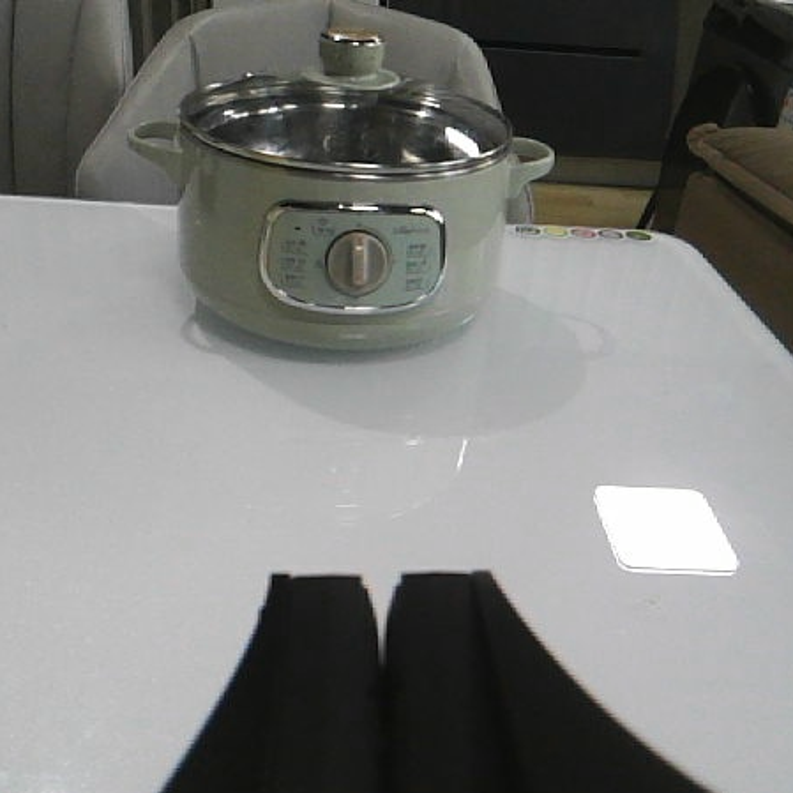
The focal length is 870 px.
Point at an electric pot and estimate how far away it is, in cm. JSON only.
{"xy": [348, 189], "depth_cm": 53.7}
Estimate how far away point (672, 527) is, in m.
0.481
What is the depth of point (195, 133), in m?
0.570
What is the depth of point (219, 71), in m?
0.959
